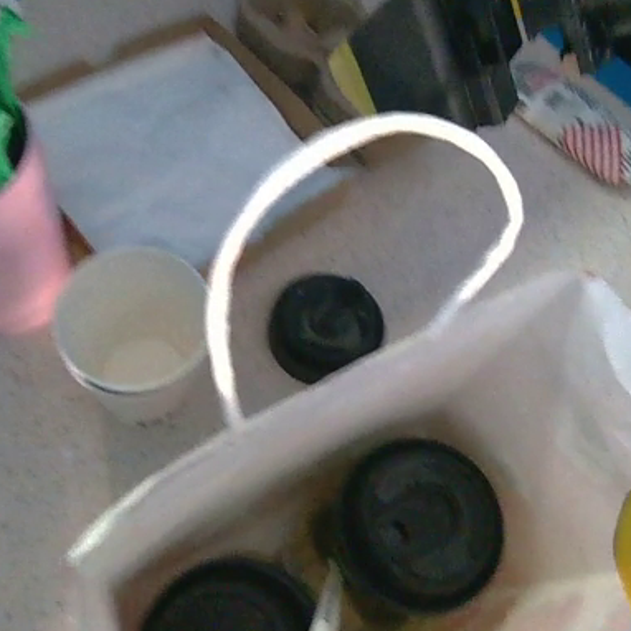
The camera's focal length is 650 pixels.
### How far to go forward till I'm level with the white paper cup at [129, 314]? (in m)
0.300 metres

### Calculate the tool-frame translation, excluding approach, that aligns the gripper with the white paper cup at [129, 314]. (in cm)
11.0 centimetres to the left / 13.8 centimetres down

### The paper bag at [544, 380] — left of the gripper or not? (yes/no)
no

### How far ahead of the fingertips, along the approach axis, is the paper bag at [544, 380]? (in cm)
17.2 centimetres

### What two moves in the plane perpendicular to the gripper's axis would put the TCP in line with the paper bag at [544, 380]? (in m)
0.112 metres to the right / 0.097 metres down

